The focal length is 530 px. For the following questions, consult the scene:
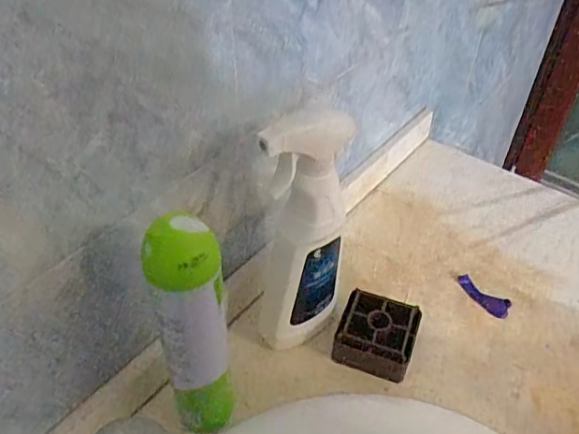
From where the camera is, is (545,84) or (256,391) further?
(545,84)

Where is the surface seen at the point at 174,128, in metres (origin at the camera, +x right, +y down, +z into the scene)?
(-0.088, -0.068, 0.407)

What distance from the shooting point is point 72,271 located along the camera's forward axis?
0.39 meters

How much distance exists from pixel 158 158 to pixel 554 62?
1411mm

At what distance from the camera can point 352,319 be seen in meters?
0.56

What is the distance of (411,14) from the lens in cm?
68.3

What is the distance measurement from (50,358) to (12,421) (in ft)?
0.17

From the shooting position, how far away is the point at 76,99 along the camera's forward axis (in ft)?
1.07

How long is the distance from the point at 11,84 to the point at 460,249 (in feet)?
1.86

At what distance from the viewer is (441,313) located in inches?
24.22

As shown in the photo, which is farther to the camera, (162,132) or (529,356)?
(529,356)

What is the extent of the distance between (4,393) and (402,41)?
0.60m

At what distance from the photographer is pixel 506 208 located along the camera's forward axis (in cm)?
76.6

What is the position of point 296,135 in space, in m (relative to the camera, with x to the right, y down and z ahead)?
(0.006, -0.061, 0.397)

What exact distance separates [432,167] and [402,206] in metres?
0.12

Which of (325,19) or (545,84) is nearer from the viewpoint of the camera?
(325,19)

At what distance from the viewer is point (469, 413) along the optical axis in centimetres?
51.5

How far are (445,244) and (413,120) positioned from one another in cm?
23.0

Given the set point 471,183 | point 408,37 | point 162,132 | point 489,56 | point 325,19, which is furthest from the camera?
point 489,56

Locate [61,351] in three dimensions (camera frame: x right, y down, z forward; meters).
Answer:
(-0.178, 0.104, 0.416)

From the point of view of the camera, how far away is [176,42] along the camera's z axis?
0.37 metres

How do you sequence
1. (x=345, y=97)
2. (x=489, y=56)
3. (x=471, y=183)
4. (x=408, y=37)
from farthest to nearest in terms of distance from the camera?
(x=489, y=56) > (x=471, y=183) > (x=408, y=37) > (x=345, y=97)

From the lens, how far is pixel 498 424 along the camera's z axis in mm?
510
